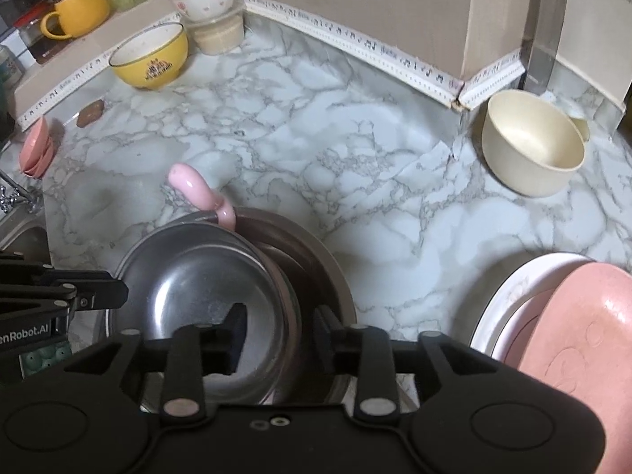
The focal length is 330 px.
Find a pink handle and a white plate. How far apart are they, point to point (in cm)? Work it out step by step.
Pink handle: at (198, 189), depth ≈ 18.6 cm
White plate: at (502, 307), depth ≈ 19.5 cm
Gap across the image ≈ 21.9 cm
Depth gap = 19.5 - 18.6 = 0.9 cm
Straight-line distance = √(gap across the image² + depth gap²) = √(21.9² + 0.9²) = 21.9 cm
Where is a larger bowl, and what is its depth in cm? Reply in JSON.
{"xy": [324, 269], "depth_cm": 19.1}
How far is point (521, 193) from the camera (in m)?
0.266
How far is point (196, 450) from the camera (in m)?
0.045
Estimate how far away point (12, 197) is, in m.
0.397
